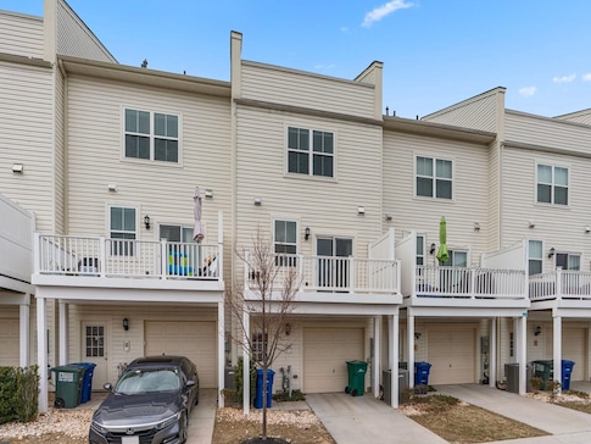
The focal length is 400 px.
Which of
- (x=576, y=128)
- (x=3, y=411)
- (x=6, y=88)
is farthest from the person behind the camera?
(x=576, y=128)

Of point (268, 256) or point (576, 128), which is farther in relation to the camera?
point (576, 128)

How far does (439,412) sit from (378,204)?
594 cm

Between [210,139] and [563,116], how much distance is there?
1430 centimetres

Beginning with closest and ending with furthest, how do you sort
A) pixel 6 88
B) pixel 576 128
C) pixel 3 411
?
pixel 3 411
pixel 6 88
pixel 576 128

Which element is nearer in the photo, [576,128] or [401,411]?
[401,411]

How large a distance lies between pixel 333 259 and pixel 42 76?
887 centimetres

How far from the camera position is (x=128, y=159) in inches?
455

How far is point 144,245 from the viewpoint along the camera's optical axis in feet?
36.6

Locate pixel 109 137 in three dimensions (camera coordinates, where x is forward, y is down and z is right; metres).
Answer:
(11.46, -2.39, -5.21)

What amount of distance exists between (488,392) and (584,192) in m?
8.32

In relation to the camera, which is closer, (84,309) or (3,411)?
(3,411)

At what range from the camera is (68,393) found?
9.67 meters

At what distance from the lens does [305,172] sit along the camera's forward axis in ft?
39.8

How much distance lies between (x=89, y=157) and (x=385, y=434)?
401 inches

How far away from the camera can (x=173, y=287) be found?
953 cm

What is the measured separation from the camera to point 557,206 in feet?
46.6

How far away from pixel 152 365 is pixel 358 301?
498 centimetres

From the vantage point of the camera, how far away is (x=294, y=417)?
939 centimetres

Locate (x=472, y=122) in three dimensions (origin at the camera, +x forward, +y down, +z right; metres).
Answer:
(14.91, -3.81, 6.78)

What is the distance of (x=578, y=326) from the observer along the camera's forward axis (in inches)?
568

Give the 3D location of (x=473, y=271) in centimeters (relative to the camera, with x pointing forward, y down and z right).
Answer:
(1147, 143, 519)

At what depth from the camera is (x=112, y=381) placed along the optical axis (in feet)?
37.5
